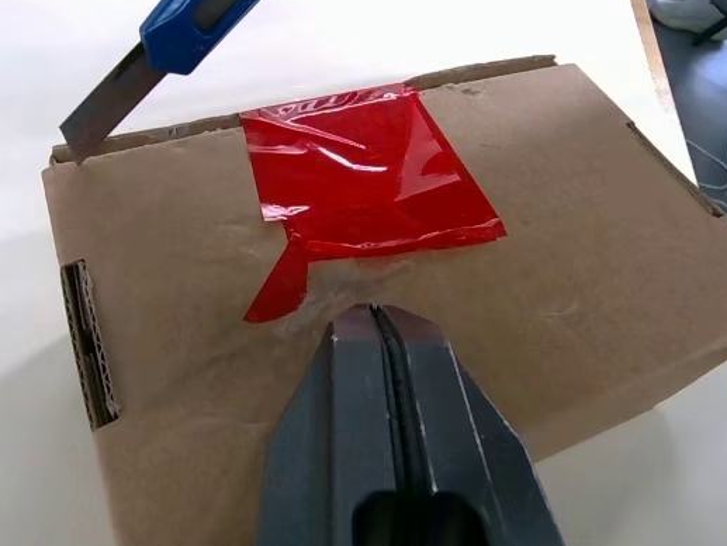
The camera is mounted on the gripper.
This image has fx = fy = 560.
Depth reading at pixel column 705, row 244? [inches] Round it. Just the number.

5

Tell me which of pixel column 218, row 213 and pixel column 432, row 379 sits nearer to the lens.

pixel column 432, row 379

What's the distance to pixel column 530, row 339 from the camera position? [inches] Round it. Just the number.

4

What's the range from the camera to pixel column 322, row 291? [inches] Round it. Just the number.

4

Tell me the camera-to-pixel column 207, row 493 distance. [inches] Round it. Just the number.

3

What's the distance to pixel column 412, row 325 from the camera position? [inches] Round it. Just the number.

3

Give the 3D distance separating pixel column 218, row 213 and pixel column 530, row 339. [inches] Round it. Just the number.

3

